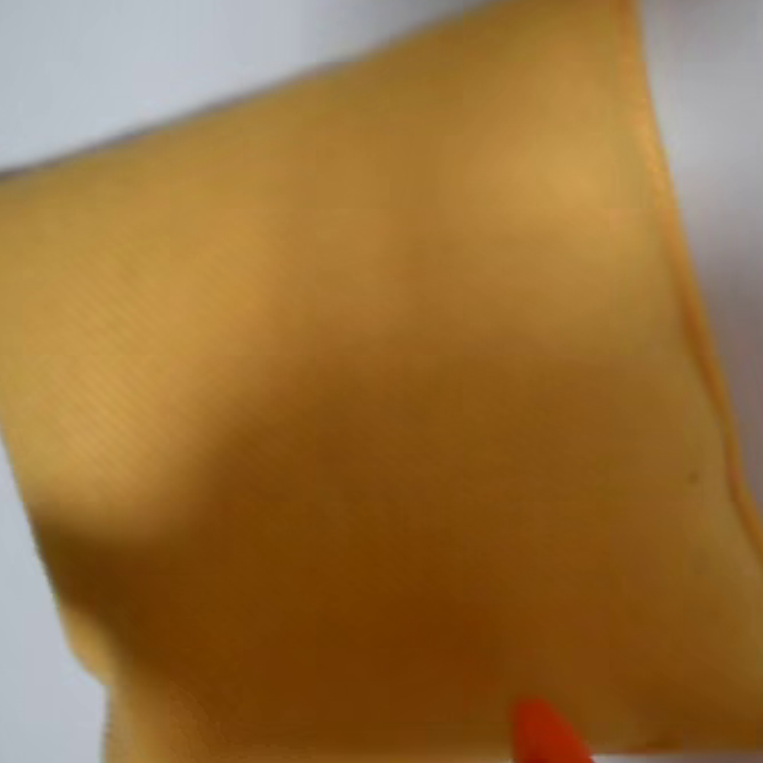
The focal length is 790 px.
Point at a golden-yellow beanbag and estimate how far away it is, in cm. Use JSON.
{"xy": [342, 351], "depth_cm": 11.5}
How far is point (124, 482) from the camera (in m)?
0.120
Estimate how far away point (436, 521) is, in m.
0.116
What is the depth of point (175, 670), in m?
0.123
